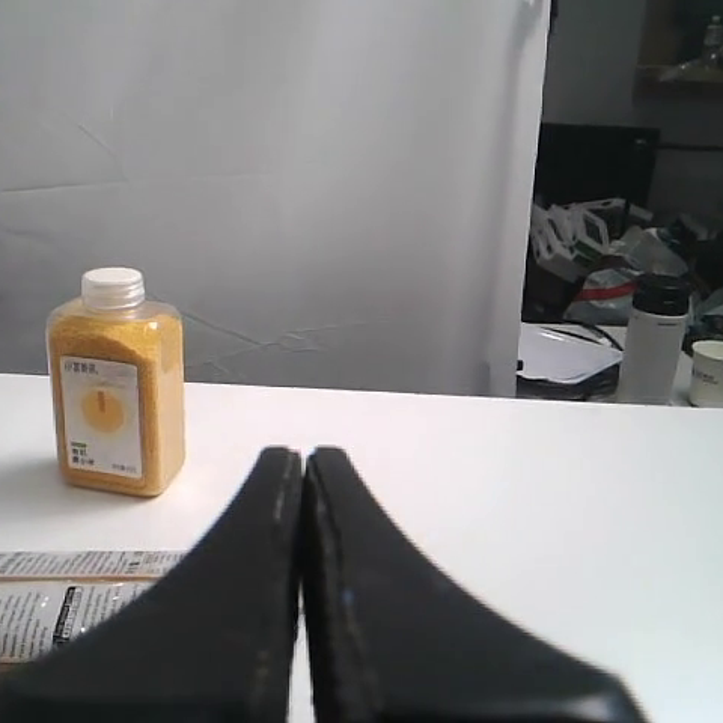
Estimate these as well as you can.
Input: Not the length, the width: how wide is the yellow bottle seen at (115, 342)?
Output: Edge to edge, the yellow bottle seen at (115, 342) spans 9.1 centimeters.
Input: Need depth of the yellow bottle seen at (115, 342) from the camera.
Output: The distance between the lens and the yellow bottle seen at (115, 342) is 49.9 centimeters.
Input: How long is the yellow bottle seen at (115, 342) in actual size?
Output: A ruler laid along the yellow bottle seen at (115, 342) would read about 16.0 centimeters.
